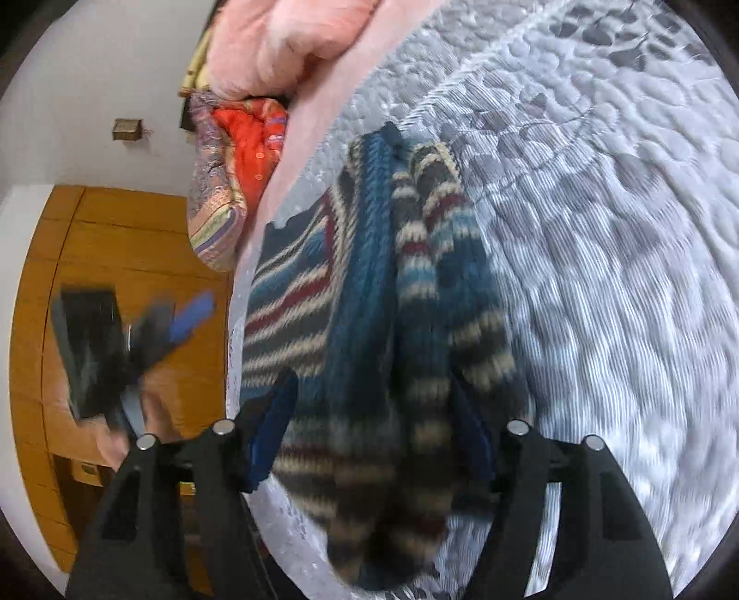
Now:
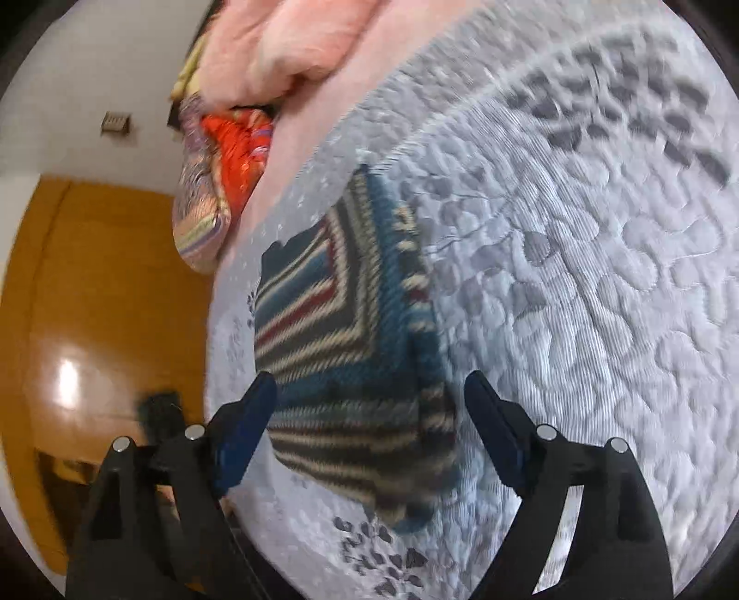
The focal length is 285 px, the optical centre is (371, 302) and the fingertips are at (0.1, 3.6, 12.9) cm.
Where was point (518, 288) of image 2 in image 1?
[621, 224]
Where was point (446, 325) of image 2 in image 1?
[527, 284]
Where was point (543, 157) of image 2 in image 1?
[610, 77]
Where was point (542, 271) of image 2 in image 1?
[647, 200]
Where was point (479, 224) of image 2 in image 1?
[553, 151]
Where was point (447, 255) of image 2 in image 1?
[516, 193]
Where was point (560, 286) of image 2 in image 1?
[674, 218]
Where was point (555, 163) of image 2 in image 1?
[626, 82]
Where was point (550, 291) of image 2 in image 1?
[663, 227]
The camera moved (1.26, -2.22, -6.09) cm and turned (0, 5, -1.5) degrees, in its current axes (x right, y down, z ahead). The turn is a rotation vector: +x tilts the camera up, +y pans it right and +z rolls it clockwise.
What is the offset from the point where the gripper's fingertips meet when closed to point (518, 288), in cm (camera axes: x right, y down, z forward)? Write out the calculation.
Same point in image 1: (621, 224)
Lens distortion: too large to triangulate
Estimated depth ≈ 15.1 cm
Right of the camera ≈ 8.6 cm
Down from the camera ≈ -0.8 cm
Offset = (right, down, depth) - fingertips = (8.6, -0.8, 15.1) - (0.1, 3.6, 12.9) = (8.5, -4.4, 2.2) cm
Between the fingers? no
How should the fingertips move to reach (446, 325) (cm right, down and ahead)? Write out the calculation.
Same point in image 1: (527, 284)
Lens distortion: too large to triangulate
Estimated depth ≈ 18.8 cm
Right of the camera ≈ 5.1 cm
Down from the camera ≈ 1.6 cm
Offset = (right, down, depth) - fingertips = (5.1, 1.6, 18.8) - (0.1, 3.6, 12.9) = (5.0, -2.0, 5.9) cm
Between the fingers? no
